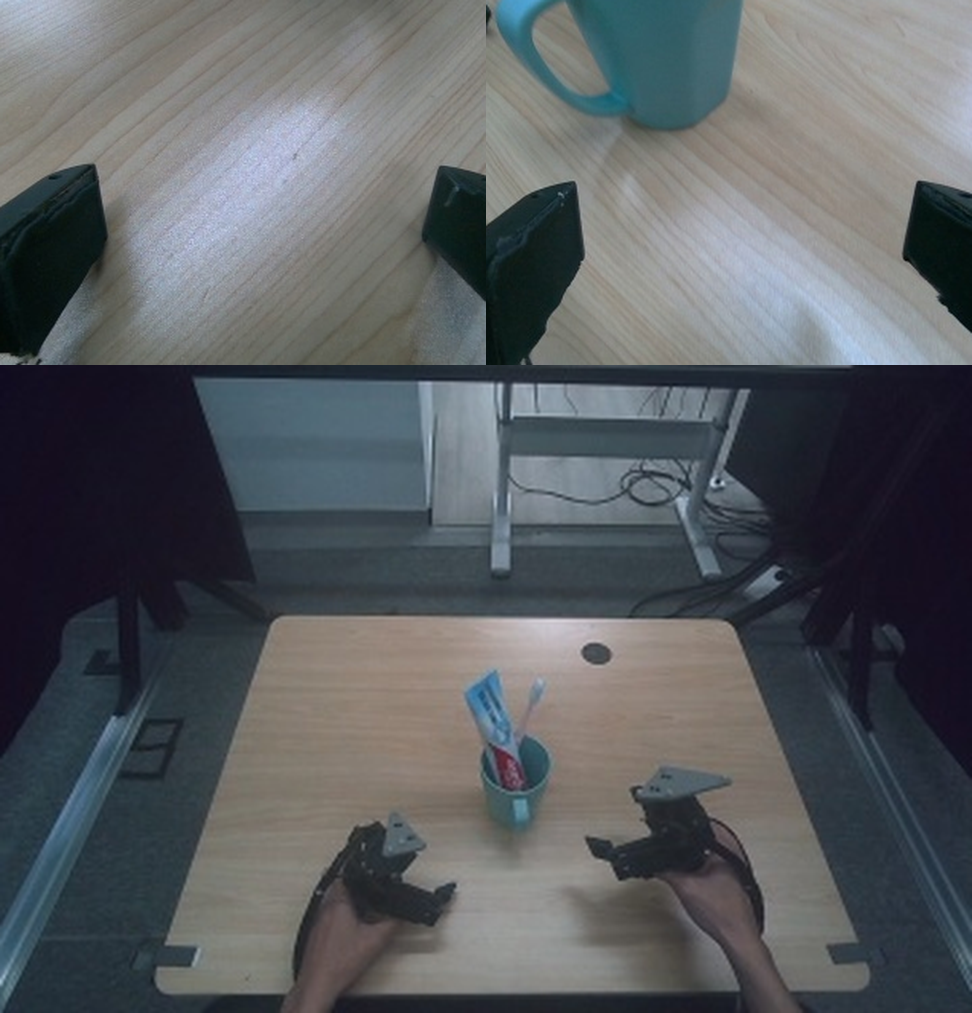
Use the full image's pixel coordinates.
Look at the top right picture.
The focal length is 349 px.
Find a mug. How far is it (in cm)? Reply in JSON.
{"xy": [654, 50], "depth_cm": 14.9}
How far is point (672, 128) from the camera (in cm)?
20.0
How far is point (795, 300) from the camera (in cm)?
15.1
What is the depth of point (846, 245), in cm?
16.3
